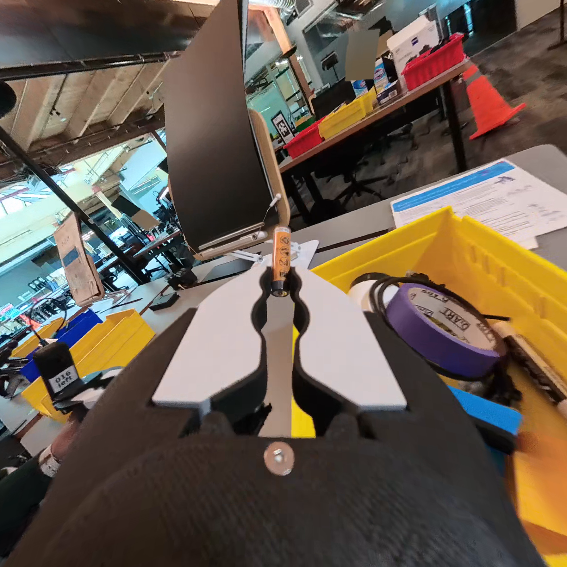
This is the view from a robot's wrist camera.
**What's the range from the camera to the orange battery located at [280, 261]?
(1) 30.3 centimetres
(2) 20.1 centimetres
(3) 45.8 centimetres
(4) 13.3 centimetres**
(4)

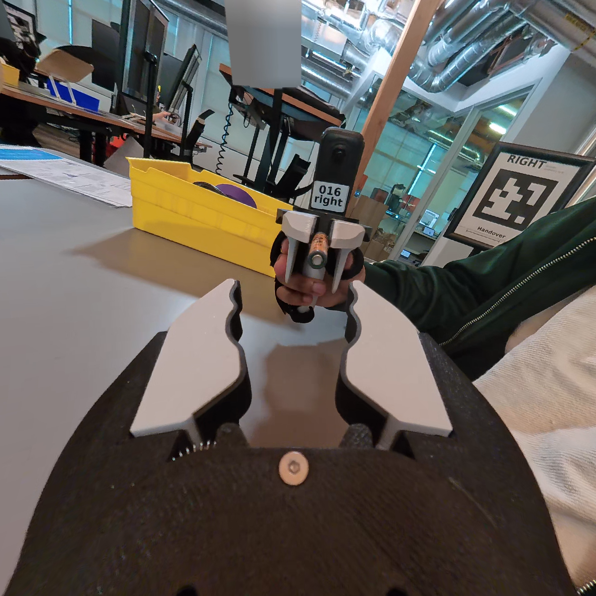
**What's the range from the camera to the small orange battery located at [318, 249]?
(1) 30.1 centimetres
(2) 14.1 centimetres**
(2)

